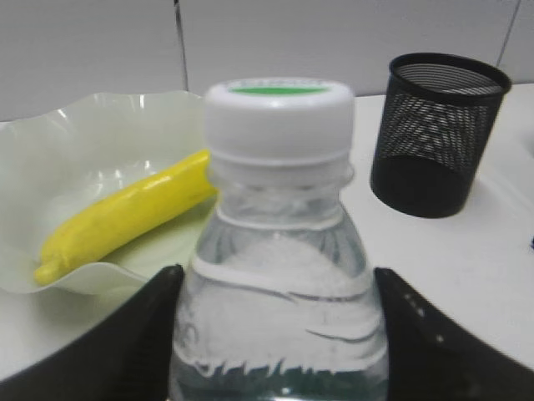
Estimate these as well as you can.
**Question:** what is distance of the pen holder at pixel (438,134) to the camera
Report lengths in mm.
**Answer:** The camera is 286 millimeters from the pen holder at pixel (438,134).

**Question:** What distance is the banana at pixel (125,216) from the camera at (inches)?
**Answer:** Roughly 10.3 inches from the viewpoint.

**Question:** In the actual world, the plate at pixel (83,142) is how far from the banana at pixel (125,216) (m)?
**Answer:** Around 0.110 meters.

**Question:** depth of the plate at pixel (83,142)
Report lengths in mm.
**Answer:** Roughly 336 millimeters from the viewpoint.

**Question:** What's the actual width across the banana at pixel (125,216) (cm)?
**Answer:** Something like 3.2 centimeters.

